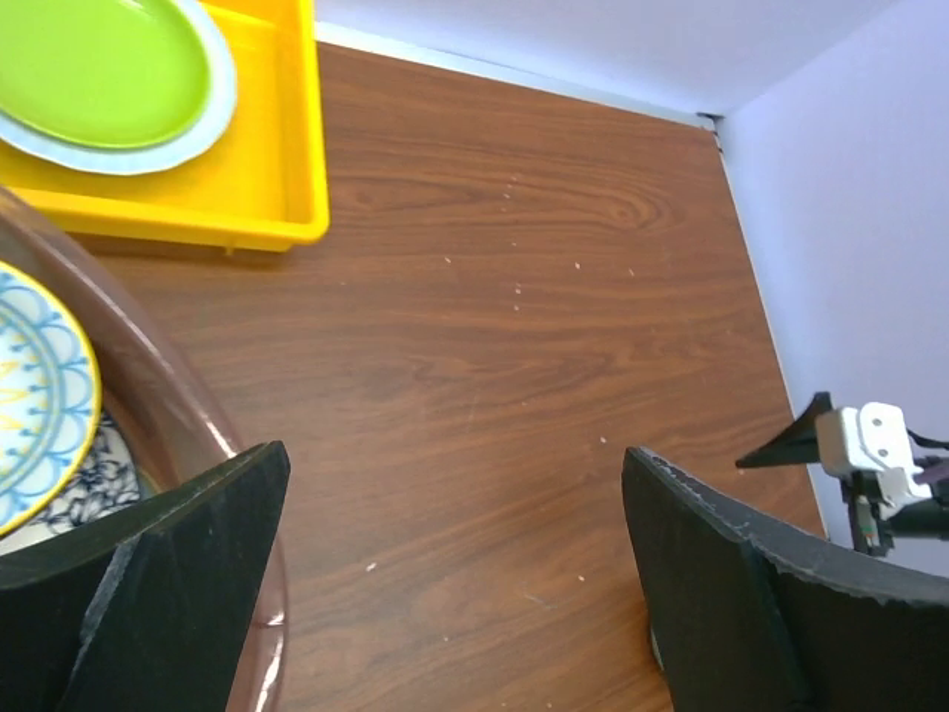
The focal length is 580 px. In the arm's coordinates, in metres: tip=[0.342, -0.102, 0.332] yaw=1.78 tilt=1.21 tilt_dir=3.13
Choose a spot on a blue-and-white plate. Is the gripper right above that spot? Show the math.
Blue-and-white plate: at (51, 386)
Going straight down, the gripper lands at: (242, 512)
Error right in the image ≈ -0.109 m
Error up in the image ≈ 0.045 m
Image right, in the arm's axes = (cos(yaw), sin(yaw)) = (cos(1.78), sin(1.78)) = (-0.208, 0.978)
Image up, in the arm's axes = (-sin(yaw), cos(yaw)) = (-0.978, -0.208)
Move = error right × image right + error up × image up = -0.109 × (-0.208, 0.978) + 0.045 × (-0.978, -0.208) = (-0.021, -0.116) m
Goal = tip + move = (0.342, -0.102) + (-0.021, -0.116) = (0.321, -0.218) m
Length of the move = √((-0.021)² + (-0.116)²) = 0.118 m
Lined up (within 0.02 m)? 0.118 ≥ 0.02, so no
